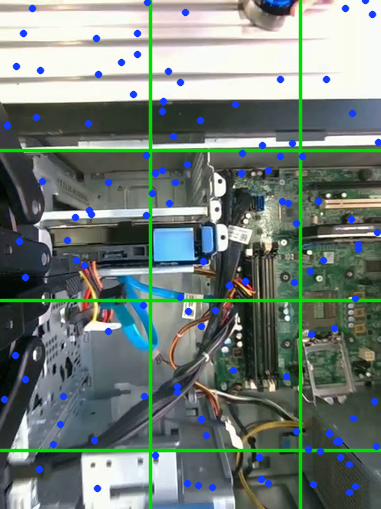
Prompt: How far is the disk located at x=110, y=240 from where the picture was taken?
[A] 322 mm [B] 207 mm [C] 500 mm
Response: [B] 207 mm

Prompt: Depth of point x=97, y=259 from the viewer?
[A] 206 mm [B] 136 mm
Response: [A] 206 mm

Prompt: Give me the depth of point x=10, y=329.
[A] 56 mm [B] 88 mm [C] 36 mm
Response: [B] 88 mm

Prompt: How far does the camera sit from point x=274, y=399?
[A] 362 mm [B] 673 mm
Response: [A] 362 mm

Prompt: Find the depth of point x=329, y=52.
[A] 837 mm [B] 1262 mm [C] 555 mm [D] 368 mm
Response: [D] 368 mm

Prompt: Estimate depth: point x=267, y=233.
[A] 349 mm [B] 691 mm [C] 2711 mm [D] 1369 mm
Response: [A] 349 mm

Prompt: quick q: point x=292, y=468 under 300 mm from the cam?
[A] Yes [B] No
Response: [B] No

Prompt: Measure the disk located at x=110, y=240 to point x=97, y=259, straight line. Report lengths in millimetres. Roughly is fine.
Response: 15 mm

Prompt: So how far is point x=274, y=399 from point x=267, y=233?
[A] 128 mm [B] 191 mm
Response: [B] 191 mm

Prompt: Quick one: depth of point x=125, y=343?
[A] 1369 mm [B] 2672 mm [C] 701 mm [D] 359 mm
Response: [D] 359 mm

